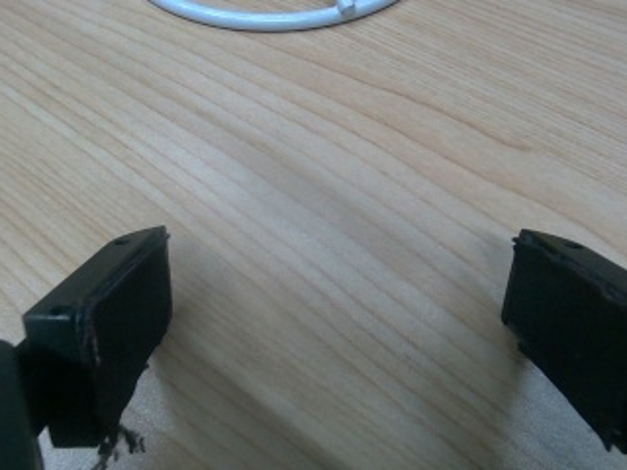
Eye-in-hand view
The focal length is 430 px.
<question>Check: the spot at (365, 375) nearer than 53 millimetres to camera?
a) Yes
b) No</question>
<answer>b</answer>
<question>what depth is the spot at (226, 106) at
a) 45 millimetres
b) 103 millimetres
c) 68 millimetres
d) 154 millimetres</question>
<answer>d</answer>
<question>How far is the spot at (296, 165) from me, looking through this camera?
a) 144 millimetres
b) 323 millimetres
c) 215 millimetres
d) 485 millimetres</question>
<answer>a</answer>
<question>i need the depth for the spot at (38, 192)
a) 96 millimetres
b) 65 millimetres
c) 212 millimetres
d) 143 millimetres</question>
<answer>d</answer>
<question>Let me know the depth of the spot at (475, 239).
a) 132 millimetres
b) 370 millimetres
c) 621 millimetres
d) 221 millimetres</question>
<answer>a</answer>
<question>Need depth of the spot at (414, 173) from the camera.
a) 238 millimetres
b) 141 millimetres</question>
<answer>b</answer>
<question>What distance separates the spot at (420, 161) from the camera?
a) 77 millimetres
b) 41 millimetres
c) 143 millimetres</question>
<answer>c</answer>
